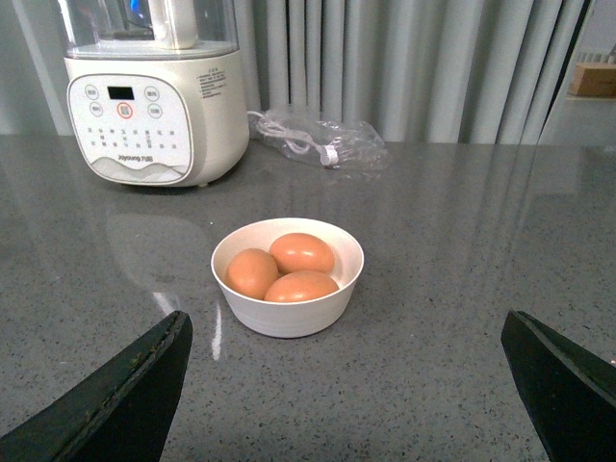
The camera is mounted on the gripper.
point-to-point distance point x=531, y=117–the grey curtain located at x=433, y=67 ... 20.4 cm
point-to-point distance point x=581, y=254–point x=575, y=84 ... 44.0 cm
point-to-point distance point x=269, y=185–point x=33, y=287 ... 30.4 cm
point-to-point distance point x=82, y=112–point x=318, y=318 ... 38.7 cm
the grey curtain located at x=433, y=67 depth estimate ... 68.3 cm
